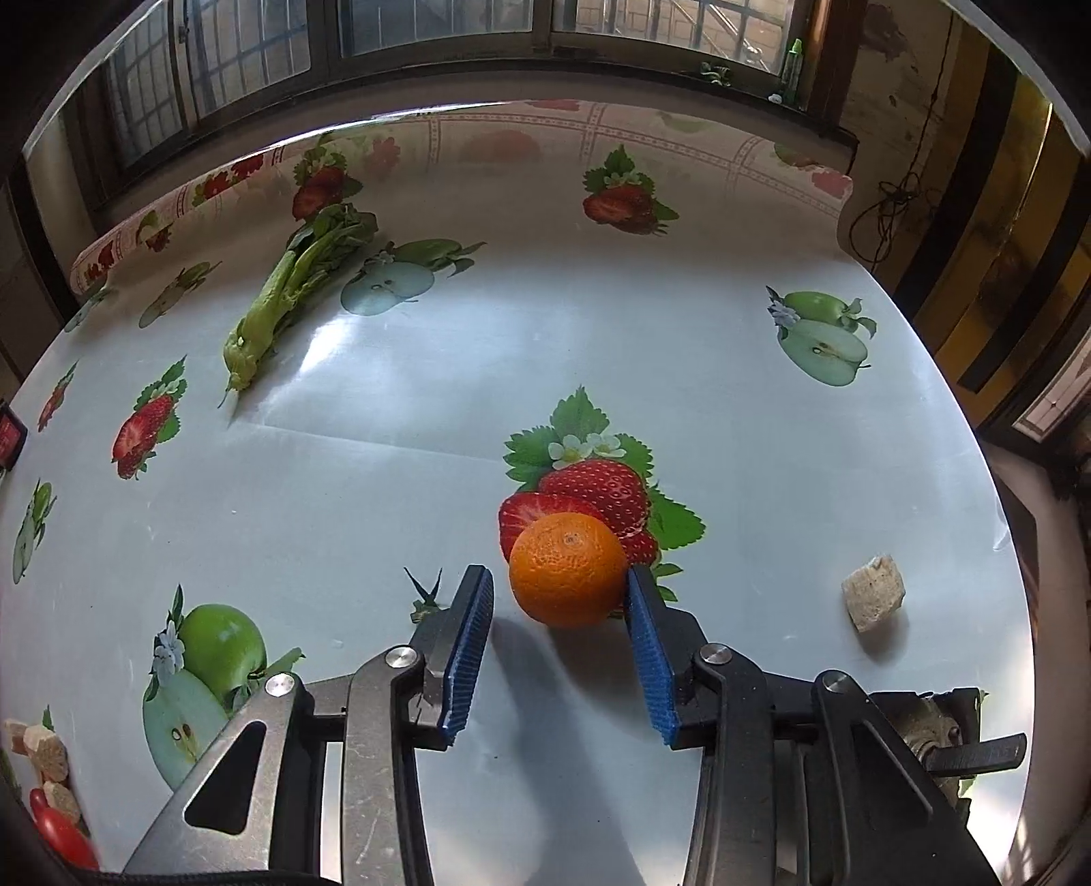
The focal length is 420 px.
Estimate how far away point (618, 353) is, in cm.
19.6
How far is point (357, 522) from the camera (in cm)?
14.3
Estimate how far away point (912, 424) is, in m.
0.161
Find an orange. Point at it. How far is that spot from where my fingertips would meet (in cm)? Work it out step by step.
Where the fingertips would meet: pixel (560, 584), depth ≈ 12.9 cm
Orange: pixel (566, 570), depth ≈ 11.1 cm
Forward = object depth − fingertip depth = 11.1 − 12.9 = -1.8 cm
Right of the fingertips ≈ 0.2 cm
Down from the fingertips ≈ -0.9 cm
Total distance = √(forward² + right² + down²) = √((-1.8)² + 0.2² + (-0.9)²) = 2.0 cm
